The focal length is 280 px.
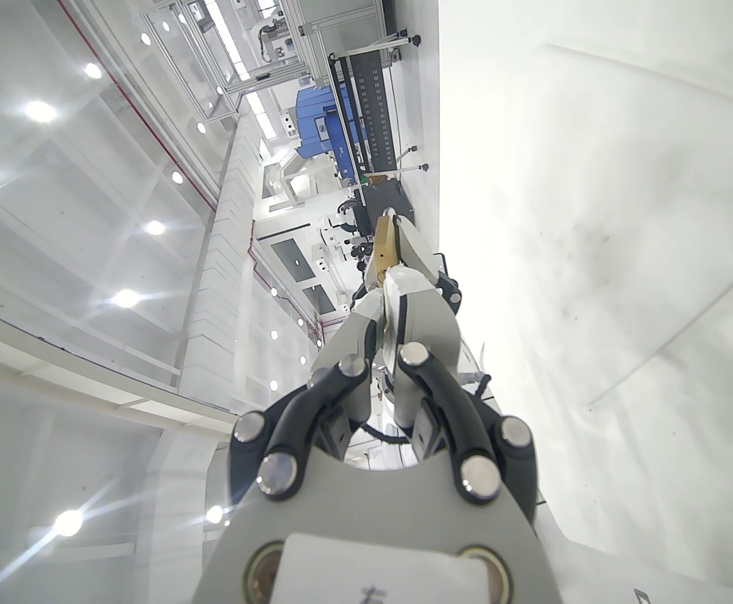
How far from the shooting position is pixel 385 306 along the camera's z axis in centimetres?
12.2

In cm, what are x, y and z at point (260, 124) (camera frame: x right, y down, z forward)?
(-214.4, -322.9, 528.9)

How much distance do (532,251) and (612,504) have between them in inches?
12.11

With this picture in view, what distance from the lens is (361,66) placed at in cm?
212.5

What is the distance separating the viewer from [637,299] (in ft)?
0.66

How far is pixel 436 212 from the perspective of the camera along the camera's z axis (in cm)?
294.6

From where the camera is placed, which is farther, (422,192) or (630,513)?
(422,192)

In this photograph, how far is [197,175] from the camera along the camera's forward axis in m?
4.17

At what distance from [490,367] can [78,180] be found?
4127mm

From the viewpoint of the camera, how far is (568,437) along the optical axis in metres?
0.35

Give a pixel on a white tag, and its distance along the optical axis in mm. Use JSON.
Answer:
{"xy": [389, 563], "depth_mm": 45}

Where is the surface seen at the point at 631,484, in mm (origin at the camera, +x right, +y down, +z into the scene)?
(264, 199, 251)

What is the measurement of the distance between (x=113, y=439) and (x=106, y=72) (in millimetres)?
4323

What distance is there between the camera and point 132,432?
2637mm

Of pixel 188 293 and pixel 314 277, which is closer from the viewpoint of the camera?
pixel 188 293

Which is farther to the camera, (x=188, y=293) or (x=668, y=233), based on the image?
(x=188, y=293)

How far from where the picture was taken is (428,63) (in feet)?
6.63

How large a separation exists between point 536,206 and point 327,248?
553.8cm
